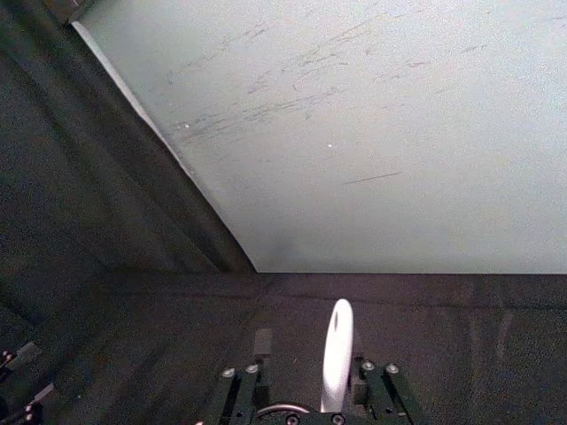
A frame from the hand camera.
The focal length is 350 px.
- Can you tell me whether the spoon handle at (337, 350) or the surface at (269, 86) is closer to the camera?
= spoon handle at (337, 350)
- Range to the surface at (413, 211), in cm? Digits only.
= 71.3
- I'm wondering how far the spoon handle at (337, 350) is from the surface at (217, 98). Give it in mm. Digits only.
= 688
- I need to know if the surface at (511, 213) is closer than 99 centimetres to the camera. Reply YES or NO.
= YES
